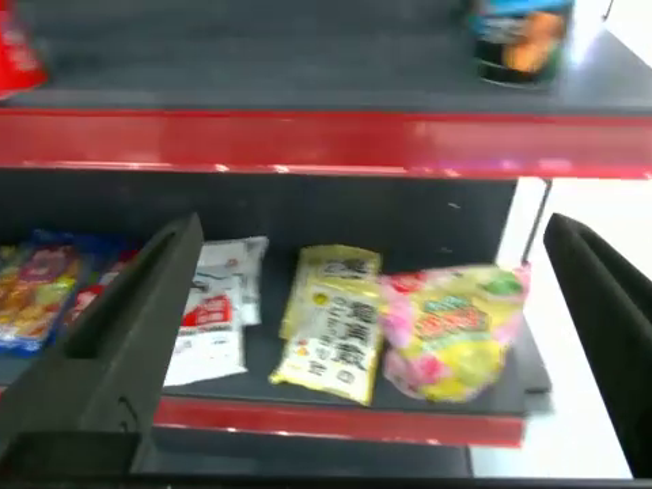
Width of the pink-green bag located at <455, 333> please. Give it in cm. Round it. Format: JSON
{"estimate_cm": 16}
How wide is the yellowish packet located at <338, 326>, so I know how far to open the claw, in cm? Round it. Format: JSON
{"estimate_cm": 12}
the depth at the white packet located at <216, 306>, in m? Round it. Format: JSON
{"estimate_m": 0.66}
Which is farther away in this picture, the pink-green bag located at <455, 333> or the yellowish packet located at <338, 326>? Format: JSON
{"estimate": "yellowish packet"}
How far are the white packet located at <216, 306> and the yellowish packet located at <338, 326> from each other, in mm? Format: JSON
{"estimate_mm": 181}
